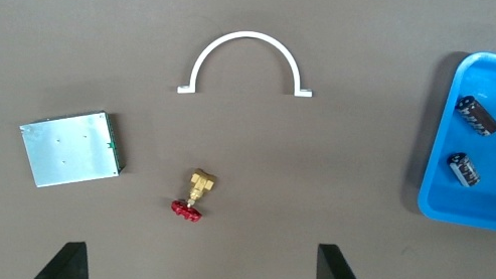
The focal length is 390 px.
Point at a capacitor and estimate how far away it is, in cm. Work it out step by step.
Position in the image: (472, 111)
Edges: (461, 99), (492, 133)
Span in pixels = sqrt((492 - 461)**2 + (133 - 99)**2) = 46 px
True span ~ 6.8 cm
Distance = focal length * true span / span in pixels = 390 * 6.8 / 46 = 57.7 cm
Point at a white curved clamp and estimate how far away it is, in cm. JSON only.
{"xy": [186, 89], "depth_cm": 57.4}
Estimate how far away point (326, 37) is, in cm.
58.1
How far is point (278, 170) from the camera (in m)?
0.62
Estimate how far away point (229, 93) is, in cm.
59.9
